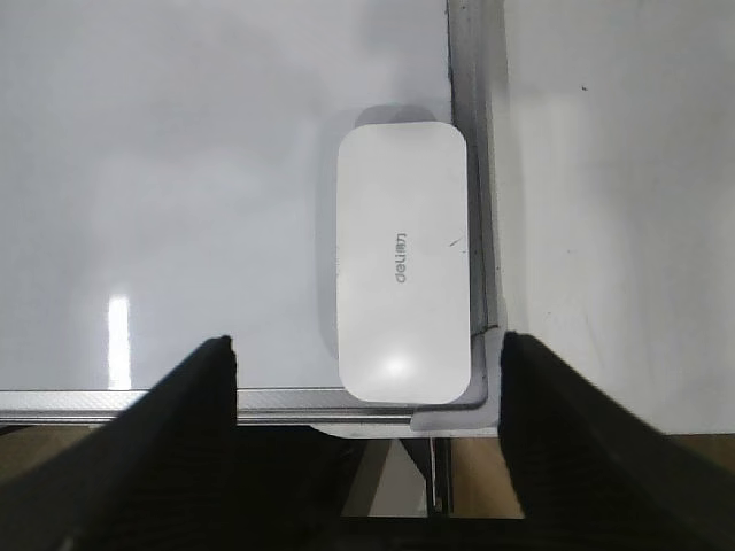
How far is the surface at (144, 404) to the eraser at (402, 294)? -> 18.5 cm.
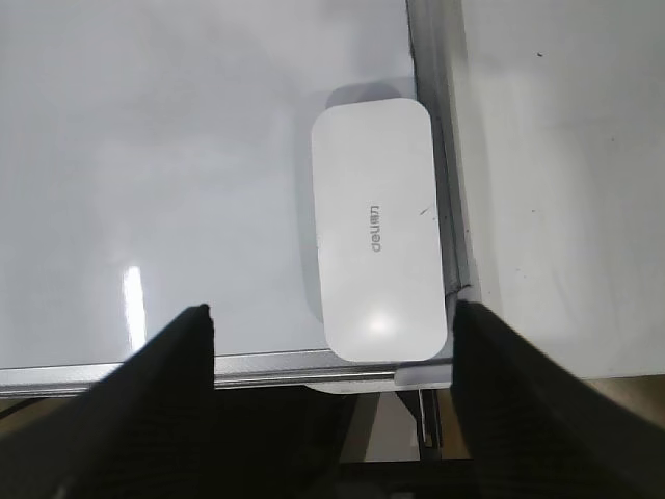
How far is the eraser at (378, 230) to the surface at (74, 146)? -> 21.4 cm.
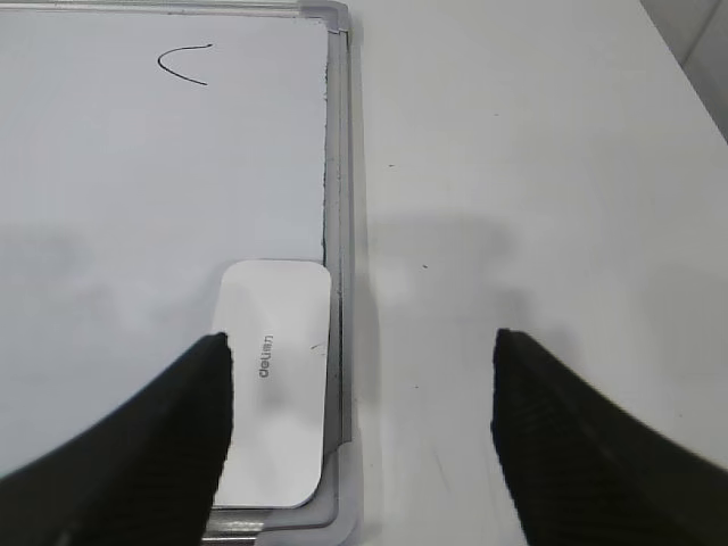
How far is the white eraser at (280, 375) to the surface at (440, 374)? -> 10.2 cm.
